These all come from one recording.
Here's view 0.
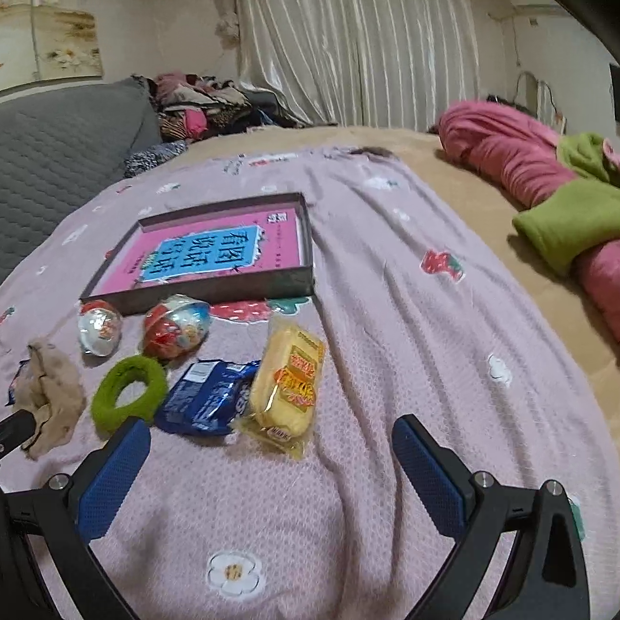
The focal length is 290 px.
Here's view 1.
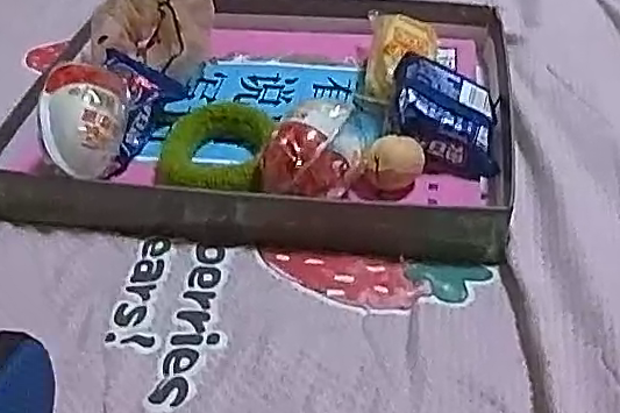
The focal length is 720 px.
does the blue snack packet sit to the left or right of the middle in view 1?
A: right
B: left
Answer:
A: right
